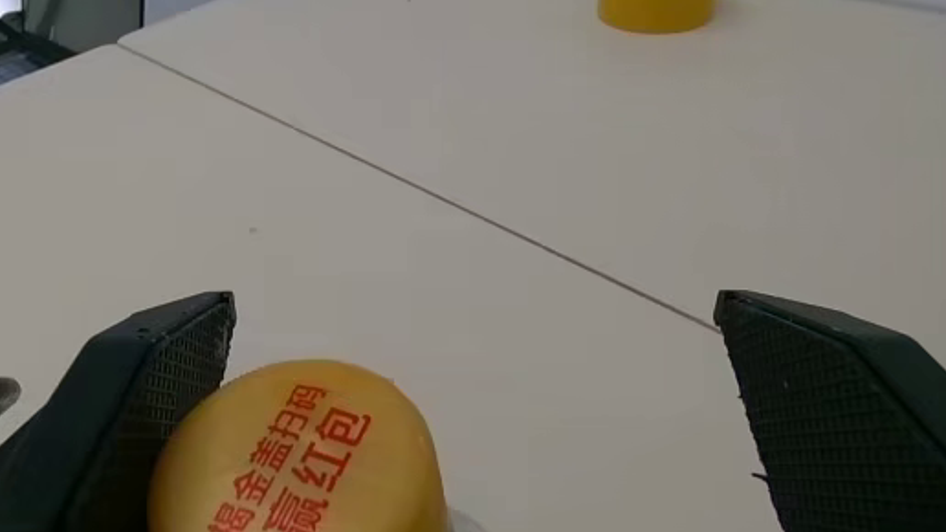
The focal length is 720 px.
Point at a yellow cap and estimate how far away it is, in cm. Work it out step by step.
Location: (297, 510)
Opposite edges: (149, 523), (446, 523)
Span in pixels = 446 - 149 = 297 px
Actual span ≈ 2.9 cm
Depth = focal length × actual span / span in pixels = 720 × 2.9 / 297 = 7.0 cm
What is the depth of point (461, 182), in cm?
37.9
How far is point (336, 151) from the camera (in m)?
0.42
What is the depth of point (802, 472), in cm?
8.1
